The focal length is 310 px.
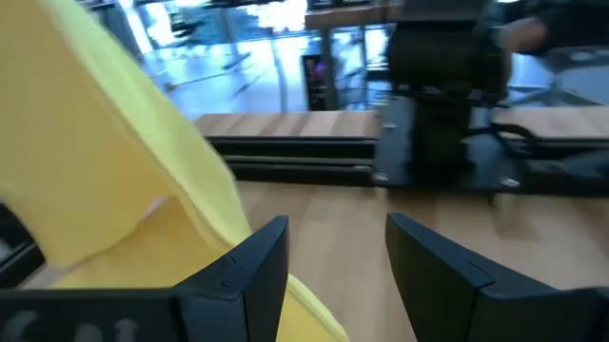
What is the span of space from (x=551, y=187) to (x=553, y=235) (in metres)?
0.06

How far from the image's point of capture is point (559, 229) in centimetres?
23.9

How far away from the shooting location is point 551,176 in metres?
0.27

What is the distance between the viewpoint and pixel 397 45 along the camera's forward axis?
0.23 m

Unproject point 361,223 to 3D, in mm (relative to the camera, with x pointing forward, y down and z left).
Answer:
(278, 45, -48)

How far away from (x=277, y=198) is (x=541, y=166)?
0.825 feet

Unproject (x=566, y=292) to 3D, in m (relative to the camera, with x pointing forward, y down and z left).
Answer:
(0.040, 0.015, -0.034)

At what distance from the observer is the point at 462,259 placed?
0.07 m

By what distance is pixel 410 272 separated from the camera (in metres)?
0.09

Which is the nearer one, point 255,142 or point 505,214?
point 505,214

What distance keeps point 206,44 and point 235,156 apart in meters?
4.34

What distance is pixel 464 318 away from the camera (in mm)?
61

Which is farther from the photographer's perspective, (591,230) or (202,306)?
(591,230)

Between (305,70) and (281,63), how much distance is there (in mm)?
1274

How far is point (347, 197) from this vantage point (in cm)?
31.1

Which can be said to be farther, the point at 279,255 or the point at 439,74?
the point at 439,74

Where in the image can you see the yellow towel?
[114, 180]

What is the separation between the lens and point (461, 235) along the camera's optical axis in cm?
24.9
